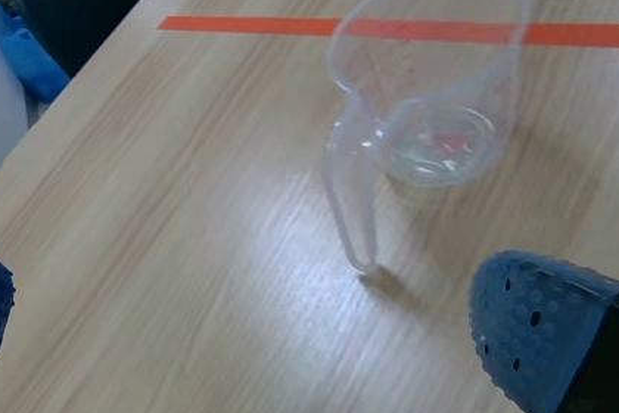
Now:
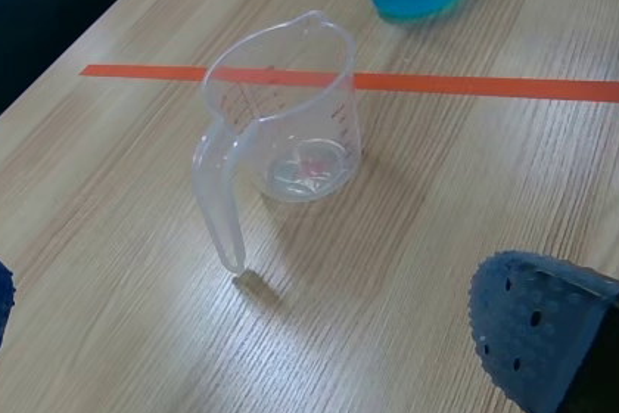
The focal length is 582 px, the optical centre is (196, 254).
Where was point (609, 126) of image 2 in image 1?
out of view
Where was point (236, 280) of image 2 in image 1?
[364, 280]
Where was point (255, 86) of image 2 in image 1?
[384, 48]
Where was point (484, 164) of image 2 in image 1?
out of view
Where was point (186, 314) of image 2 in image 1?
[308, 317]
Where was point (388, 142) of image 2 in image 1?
[543, 110]
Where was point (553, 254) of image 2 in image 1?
out of view
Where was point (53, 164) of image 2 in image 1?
[139, 134]
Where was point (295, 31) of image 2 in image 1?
out of view
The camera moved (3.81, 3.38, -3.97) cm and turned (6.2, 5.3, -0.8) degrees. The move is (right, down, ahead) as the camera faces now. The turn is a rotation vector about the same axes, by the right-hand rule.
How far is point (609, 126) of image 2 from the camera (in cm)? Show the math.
In image 1: out of view, so can't triangulate
Estimated depth ≈ 33.5 cm
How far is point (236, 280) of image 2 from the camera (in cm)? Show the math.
In image 1: (364, 280)
Lens distortion: small
Without the rotation = (364, 280) rotated by (-6.2, -5.3, 0.8) degrees = (308, 344)
Shift in x = 308 - 236 = 72 px
Pixels from centre = 308 - 196 = 112 px
Depth = (focal length × move right - pixels from centre × move ahead) / shift = (582 × 3.81 - 112 × (-3.97)) / 72 = (2217.42 - (-444.64)) / 72 = 2662.06 / 72 = 37.0 cm
